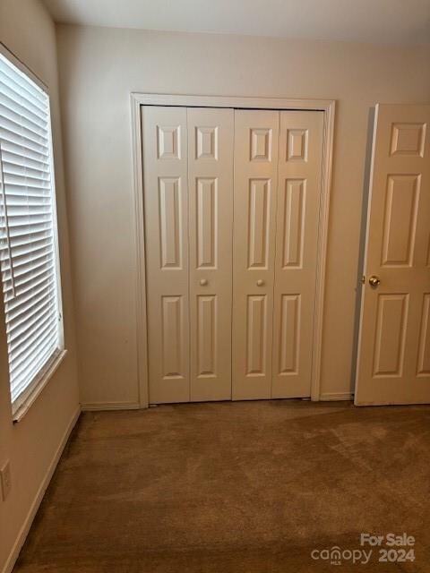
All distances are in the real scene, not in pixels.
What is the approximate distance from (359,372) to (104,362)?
5.70 ft

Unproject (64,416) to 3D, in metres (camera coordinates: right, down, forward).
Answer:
(-0.87, 0.76, 2.26)

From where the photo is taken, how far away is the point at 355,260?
8.68ft

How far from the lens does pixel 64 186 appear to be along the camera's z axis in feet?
7.66

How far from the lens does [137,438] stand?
2.33m

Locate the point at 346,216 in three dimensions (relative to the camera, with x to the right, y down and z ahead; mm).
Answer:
(873, -468, 2584)

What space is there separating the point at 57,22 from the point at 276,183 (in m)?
1.56

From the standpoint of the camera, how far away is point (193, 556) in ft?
5.02

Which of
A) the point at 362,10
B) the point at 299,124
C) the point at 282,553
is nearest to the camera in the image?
the point at 282,553

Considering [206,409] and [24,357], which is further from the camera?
[206,409]

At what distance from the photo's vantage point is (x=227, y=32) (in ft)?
7.52

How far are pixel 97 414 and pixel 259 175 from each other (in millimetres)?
1900

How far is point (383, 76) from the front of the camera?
2.45m

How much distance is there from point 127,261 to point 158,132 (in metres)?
0.82

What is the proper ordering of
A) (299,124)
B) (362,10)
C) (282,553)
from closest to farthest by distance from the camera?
(282,553) → (362,10) → (299,124)

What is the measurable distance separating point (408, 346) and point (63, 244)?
236cm

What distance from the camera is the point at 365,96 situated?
2457 millimetres

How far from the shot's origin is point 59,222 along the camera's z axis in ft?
7.32

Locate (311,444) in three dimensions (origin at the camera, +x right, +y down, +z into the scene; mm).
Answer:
(563, 924, 2270)

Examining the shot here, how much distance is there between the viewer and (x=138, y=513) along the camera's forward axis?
174cm

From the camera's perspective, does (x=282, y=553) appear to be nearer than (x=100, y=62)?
Yes

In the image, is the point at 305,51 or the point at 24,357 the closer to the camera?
the point at 24,357

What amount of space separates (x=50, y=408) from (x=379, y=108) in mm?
2537
